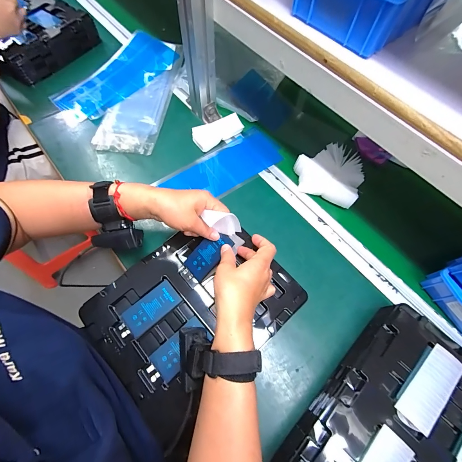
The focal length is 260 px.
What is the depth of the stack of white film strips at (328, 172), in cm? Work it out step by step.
Opposite edges: (294, 172), (363, 172)
Physical size ≈ 12.8 cm
Apparent size = 363 − 294 = 69 px
Distance = focal length × physical size / apparent size = 260 × 12.8 / 69 = 48.2 cm
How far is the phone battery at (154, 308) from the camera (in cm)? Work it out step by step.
Opposite edges: (127, 327), (175, 289)
Physical size ≈ 9.1 cm
Apparent size = √((175 − 127)² + (327 − 289)²) = 61 px
Distance = focal length × physical size / apparent size = 260 × 9.1 / 61 = 38.8 cm
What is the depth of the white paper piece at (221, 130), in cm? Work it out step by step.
Opposite edges: (194, 142), (238, 117)
Physical size ≈ 10.4 cm
Apparent size = √((238 − 194)² + (142 − 117)²) = 51 px
Distance = focal length × physical size / apparent size = 260 × 10.4 / 51 = 53.0 cm
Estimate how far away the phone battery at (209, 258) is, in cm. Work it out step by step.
Opposite edges: (226, 235), (191, 273)
Physical size ≈ 8.0 cm
Apparent size = √((226 − 191)² + (273 − 235)²) = 52 px
Distance = focal length × physical size / apparent size = 260 × 8.0 / 52 = 40.0 cm
